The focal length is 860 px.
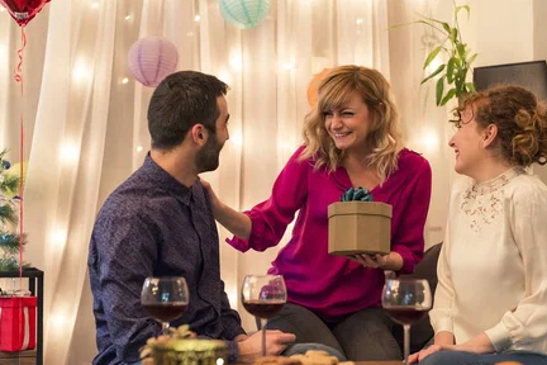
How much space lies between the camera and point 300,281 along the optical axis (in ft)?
9.44

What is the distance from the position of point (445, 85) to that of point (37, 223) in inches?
74.3

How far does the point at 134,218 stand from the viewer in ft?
7.30

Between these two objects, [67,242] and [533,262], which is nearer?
[533,262]

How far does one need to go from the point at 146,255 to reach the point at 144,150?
139 cm

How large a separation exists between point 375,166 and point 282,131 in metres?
0.86

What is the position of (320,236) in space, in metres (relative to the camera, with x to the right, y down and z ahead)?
(0.16, 0.18, 2.90)

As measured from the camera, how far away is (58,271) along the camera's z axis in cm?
338

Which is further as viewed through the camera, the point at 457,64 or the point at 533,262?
the point at 457,64

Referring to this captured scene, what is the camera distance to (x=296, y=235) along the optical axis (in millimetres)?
2967

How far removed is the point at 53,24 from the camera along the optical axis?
11.3 ft

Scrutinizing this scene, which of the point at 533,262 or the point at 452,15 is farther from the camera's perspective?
the point at 452,15

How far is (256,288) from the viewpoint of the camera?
1.63 m

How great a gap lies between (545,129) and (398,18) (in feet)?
5.71

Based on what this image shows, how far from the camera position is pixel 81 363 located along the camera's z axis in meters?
3.45

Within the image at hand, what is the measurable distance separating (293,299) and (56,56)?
140cm

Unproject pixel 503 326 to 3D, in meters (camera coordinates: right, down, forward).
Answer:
(0.58, 0.36, 2.14)

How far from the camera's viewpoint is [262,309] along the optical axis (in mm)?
1647

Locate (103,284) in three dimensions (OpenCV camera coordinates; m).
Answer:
(-0.43, 0.26, 2.15)

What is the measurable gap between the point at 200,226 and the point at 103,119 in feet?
3.97

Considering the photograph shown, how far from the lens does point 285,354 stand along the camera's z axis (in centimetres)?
228
